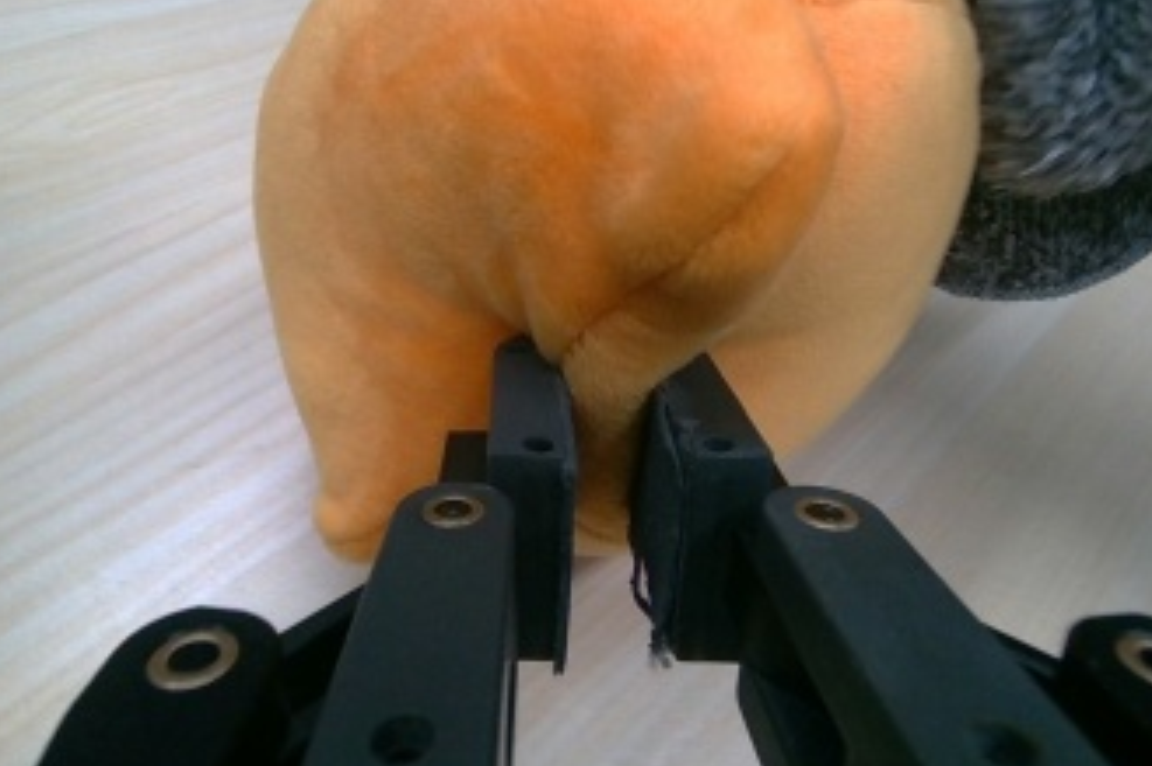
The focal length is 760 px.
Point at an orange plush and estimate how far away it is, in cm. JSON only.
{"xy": [618, 138], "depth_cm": 9.3}
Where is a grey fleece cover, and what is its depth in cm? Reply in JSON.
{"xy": [1125, 19], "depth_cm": 10.9}
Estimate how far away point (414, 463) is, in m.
0.114
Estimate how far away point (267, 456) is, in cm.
17.0
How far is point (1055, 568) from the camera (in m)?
0.176
